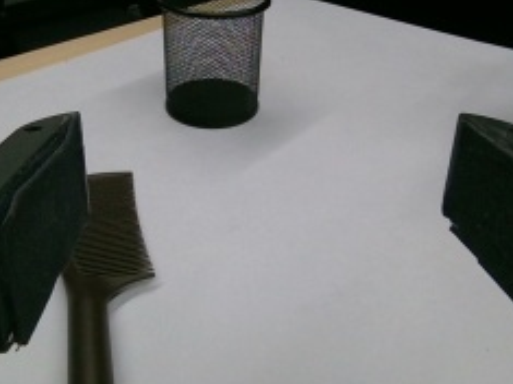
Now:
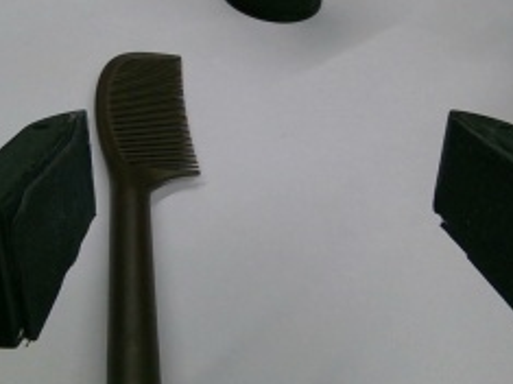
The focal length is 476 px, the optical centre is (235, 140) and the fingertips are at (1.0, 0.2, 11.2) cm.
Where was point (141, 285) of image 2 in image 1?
out of view
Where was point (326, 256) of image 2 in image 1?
[287, 335]
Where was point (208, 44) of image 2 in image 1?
[158, 157]
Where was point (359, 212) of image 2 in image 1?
[315, 289]
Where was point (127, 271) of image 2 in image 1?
[86, 380]
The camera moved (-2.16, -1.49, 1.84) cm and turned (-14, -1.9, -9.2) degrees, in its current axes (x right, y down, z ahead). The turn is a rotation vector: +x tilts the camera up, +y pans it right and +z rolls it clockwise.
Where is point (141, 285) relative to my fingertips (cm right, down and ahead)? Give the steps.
In image 1: out of view, so can't triangulate
Depth by eye ≈ 18.9 cm
Right of the camera = (x - centre x) · depth / focal length = (141 - 235) · 18.9 / 476 = -3.7 cm
Down from the camera = (y - centre y) · depth / focal length = (285 - 140) · 18.9 / 476 = 5.8 cm
From the fingertips = (right, down, depth) - fingertips = (-3.7, 5.8, 18.9) - (1.0, 0.2, 11.2) = (-4.7, 5.6, 7.7) cm
Is that point where the fingertips would close? no
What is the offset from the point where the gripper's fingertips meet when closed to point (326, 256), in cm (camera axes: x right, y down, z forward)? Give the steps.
In image 1: (287, 335)
Lens distortion: small
With the camera's turn undone = (287, 335) rotated by (14, 1.9, 9.2) degrees = (278, 217)
Shift in x = 278 - 326 = -48 px
Pixels from centre = 278 - 235 = 43 px
Depth = (focal length · move right - pixels from centre · move ahead) / shift = (476 · (-2.16) - 43 · 1.84) / (-48) = (-1028.16 - 79.12) / (-48) = -1107.28 / (-48) = 23.1 cm
Right of the camera = (x - centre x) · depth / focal length = (326 - 235) · 23.1 / 476 = 4.4 cm
Down from the camera = (y - centre y) · depth / focal length = (256 - 140) · 23.1 / 476 = 5.6 cm
From the fingertips = (right, down, depth) - fingertips = (4.4, 5.6, 23.1) - (1.0, 0.2, 11.2) = (3.4, 5.4, 11.9) cm
Is that point where the fingertips would close? no
